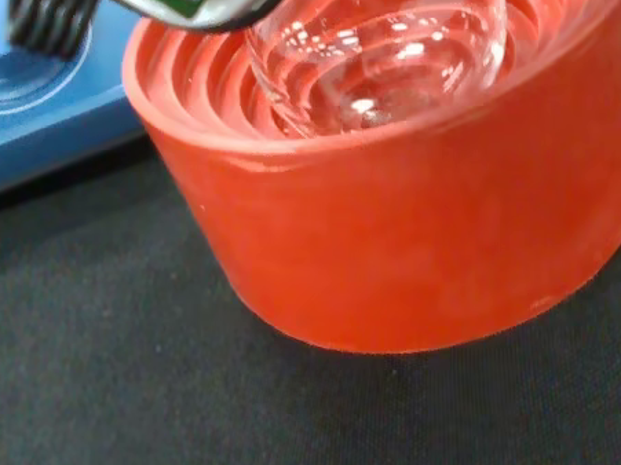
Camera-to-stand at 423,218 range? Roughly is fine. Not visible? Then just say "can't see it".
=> 131 mm
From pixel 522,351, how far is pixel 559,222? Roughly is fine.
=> 24 mm
